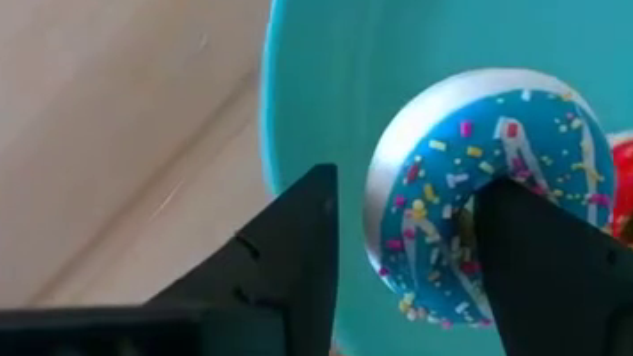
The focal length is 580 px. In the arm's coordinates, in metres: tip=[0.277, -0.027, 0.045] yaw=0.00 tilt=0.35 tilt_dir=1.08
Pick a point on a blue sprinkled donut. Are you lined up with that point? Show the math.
Blue sprinkled donut: at (500, 130)
Spot straight below the gripper: (415, 193)
Gap right in the image ~ 0.013 m
Gap up in the image ~ 0.012 m
Image right, in the arm's axes = (cos(yaw), sin(yaw)) = (cos(0.00), sin(0.00)) = (1.000, 0.000)
Image up, in the arm's axes = (-sin(yaw), cos(yaw)) = (0.000, 1.000)
Move = gap right * image right + gap up * image up = 0.013 * (1.000, 0.000) + 0.012 * (0.000, 1.000) = (0.013, 0.012) m
New position = tip + move = (0.277, -0.027) + (0.013, 0.012) = (0.290, -0.015) m
Distance to move = sqrt(0.013**2 + 0.012**2) = 0.018 m
Lined up (within 0.02 m)? 0.018 < 0.02, so yes
